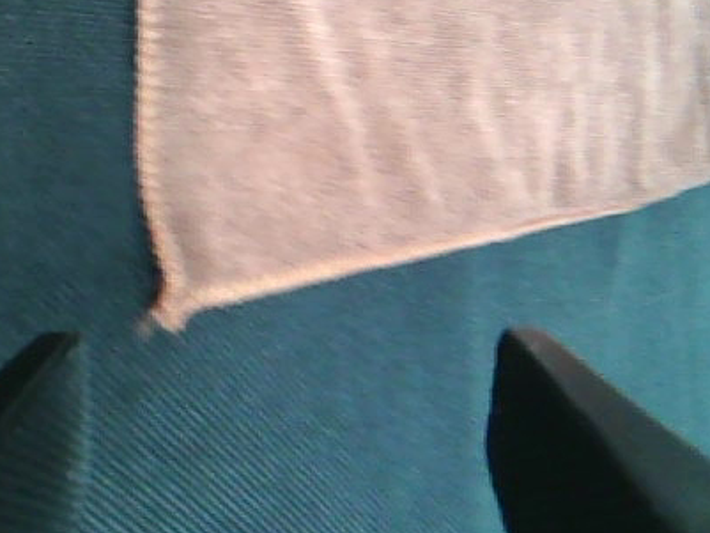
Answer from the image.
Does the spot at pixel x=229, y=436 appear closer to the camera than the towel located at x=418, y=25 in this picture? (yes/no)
yes
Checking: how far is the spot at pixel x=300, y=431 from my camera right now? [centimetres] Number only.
23.0
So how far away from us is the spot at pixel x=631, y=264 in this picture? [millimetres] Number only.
384
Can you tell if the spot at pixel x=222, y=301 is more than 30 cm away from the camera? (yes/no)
no
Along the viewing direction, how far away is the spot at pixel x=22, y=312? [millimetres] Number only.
164
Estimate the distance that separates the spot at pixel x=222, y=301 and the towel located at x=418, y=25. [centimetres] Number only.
10.4
